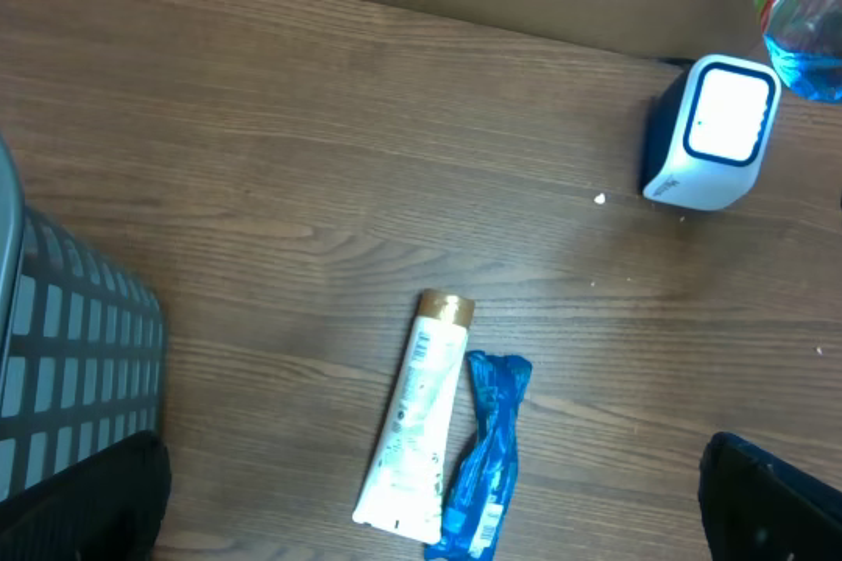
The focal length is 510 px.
How far am I from the grey basket @ <44, 321>, measured at the fingertips?
a. 40.8 cm
b. 23.4 cm
c. 123.9 cm
d. 71.1 cm
Answer: b.
Camera view: the tube @ <398, 507> left or right of the gripper?
a. left
b. right
Answer: a.
How much does the wrist need to advance for the fingertips to be even with the tube @ <398, 507>?
a. 13.8 cm
b. 8.1 cm
c. 23.3 cm
Answer: c.
